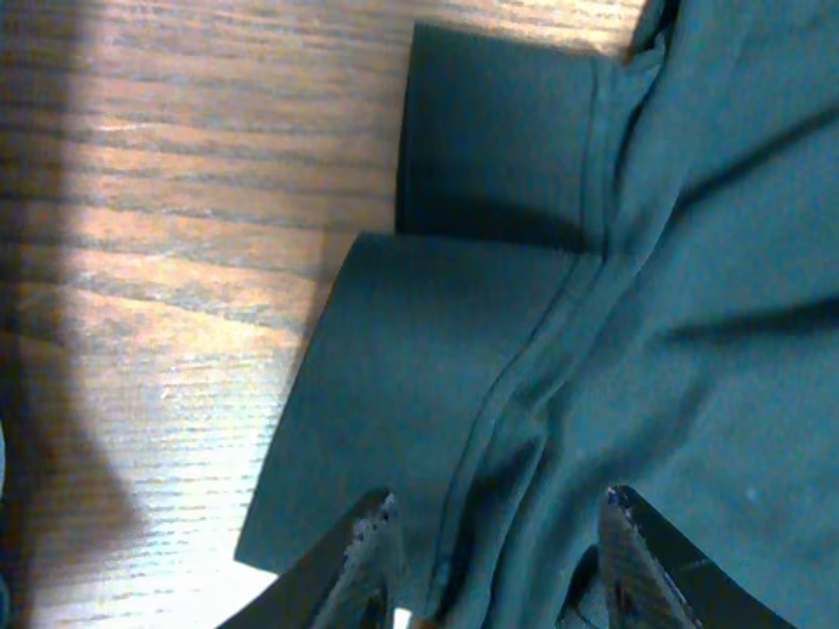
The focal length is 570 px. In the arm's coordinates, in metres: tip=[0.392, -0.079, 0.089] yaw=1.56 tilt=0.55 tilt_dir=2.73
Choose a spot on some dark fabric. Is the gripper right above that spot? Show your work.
Dark fabric: pixel (769, 341)
Going straight down, the gripper lands at: (431, 432)
Offset right in the picture: about 0.129 m
Offset up in the picture: about 0.031 m
Picture right, in the arm's axes = (cos(yaw), sin(yaw)) = (cos(1.56), sin(1.56)) = (0.011, 1.000)
Picture up, in the arm's axes = (-sin(yaw), cos(yaw)) = (-1.000, 0.011)
Move = offset right * picture right + offset up * picture up = 0.129 * (0.011, 1.000) + 0.031 * (-1.000, 0.011) = (-0.030, 0.129) m
Target = tip + move = (0.392, -0.079) + (-0.030, 0.129) = (0.362, 0.050) m
Distance to move = sqrt((-0.030)^2 + 0.129^2) = 0.132 m
Lined up (within 0.02 m)? 0.132 >= 0.02, so no
